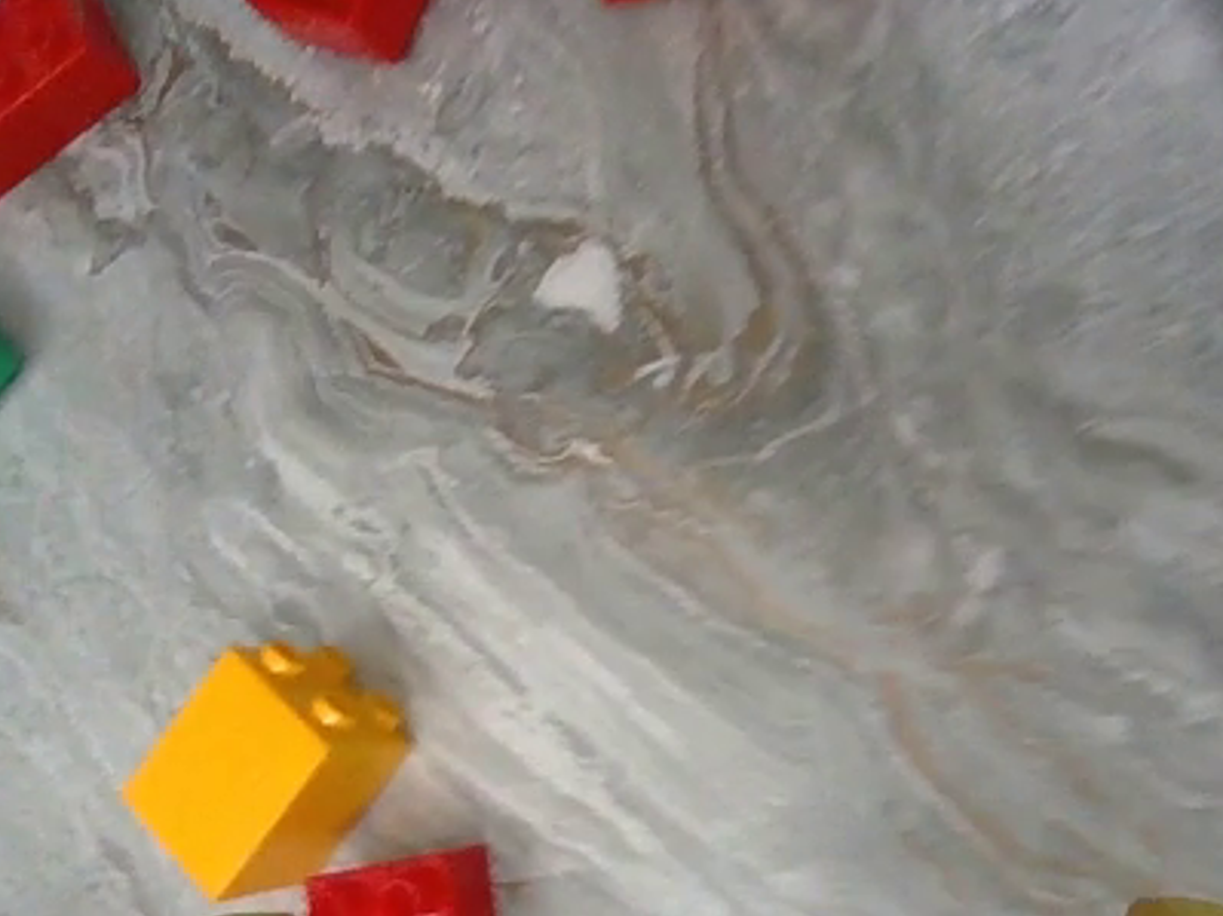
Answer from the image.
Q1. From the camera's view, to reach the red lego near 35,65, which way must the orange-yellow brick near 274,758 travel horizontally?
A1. left

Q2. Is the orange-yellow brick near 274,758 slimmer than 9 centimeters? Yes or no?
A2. yes

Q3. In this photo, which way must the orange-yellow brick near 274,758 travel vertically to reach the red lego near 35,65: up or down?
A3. up

